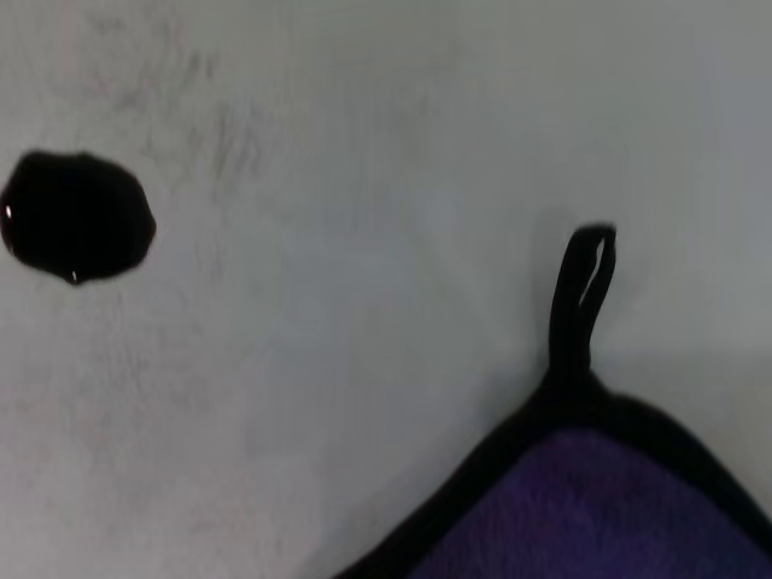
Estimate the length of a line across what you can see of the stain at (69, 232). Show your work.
Actual span ≈ 3.7 cm
Edge pixels: (52, 274), (101, 158)
Span in pixels = √((101 - 52)² + (274 - 158)²) = 126 px
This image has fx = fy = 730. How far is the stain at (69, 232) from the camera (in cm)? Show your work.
Depth = focal length × actual span / span in pixels = 730 × 3.7 / 126 = 21.4 cm
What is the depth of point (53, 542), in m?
0.19
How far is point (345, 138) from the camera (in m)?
0.23
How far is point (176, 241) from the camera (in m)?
0.21
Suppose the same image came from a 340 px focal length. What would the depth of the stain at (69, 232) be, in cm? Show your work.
Depth = focal length × actual span / span in pixels = 340 × 3.7 / 126 = 10.0 cm
